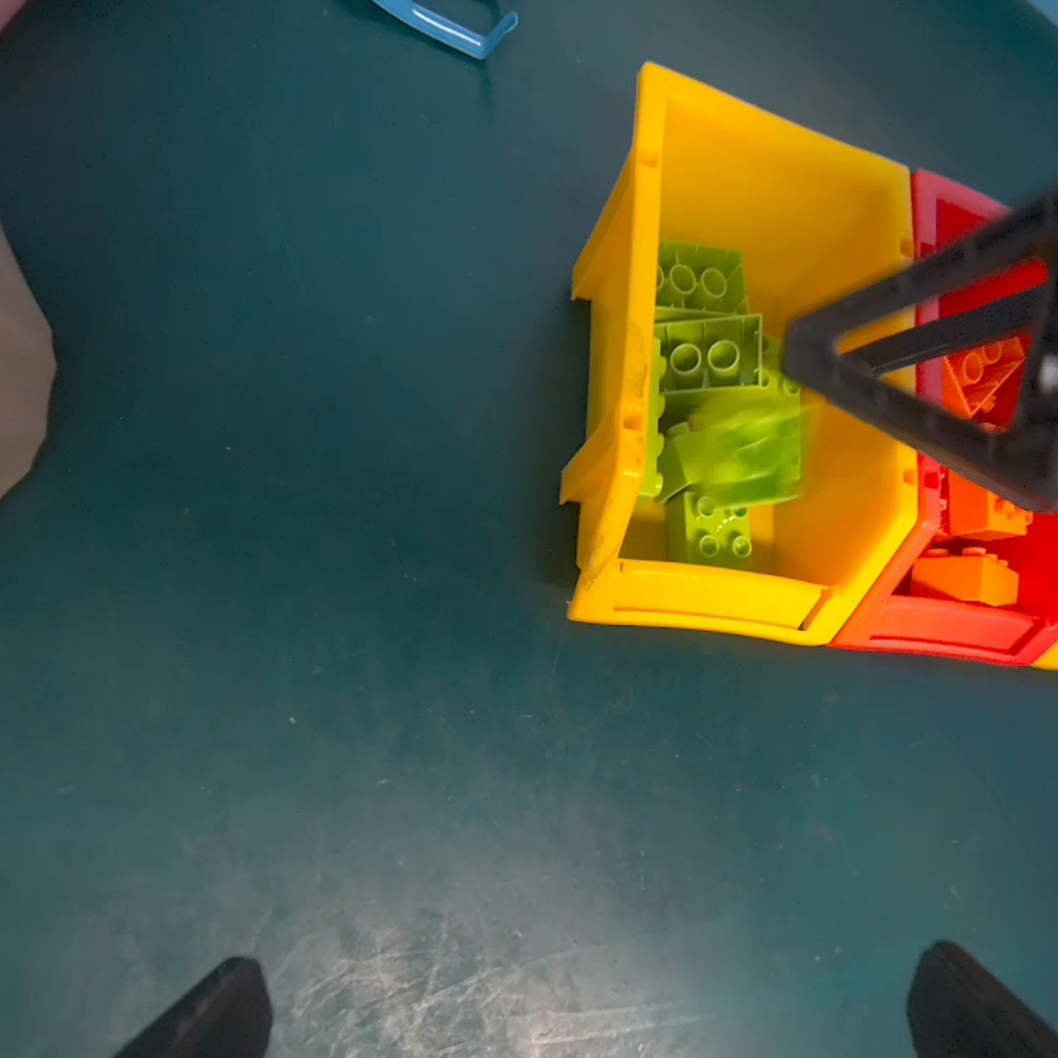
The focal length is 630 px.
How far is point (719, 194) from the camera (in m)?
0.26
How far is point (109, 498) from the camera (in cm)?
22.6
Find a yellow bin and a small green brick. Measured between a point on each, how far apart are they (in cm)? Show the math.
Yellow bin: at (735, 179), depth ≈ 25.5 cm
Small green brick: at (709, 530), depth ≈ 27.3 cm
Difference in the image plane ≈ 13.1 cm
Depth difference = 27.3 − 25.5 = 1.8 cm
Total distance = √(difference in the image plane² + depth difference²) = √(13.1² + 1.8²) = 13.2 cm
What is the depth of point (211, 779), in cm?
22.7
